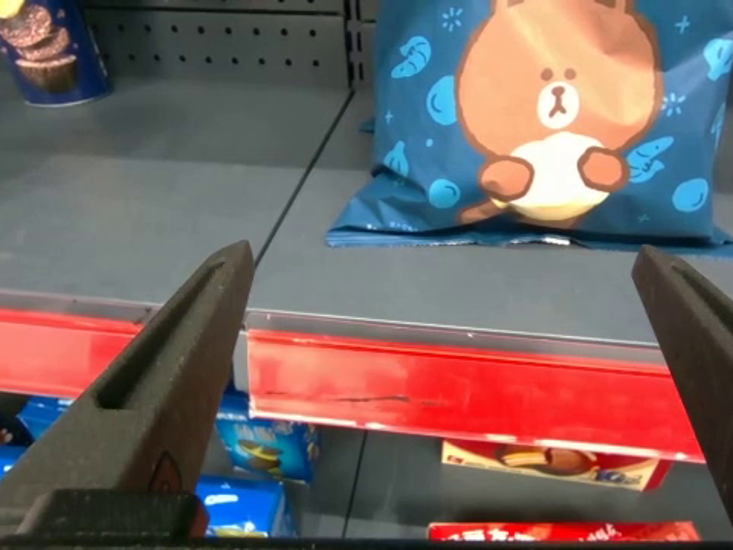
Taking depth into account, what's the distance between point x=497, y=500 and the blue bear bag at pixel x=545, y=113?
Estimated: 18.7 inches.
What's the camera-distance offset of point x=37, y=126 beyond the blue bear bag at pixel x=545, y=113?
It's 7.9 inches farther away.
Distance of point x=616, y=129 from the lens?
7.8 inches, roughly.
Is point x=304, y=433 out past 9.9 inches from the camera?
yes
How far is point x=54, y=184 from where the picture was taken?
About 12.9 inches.
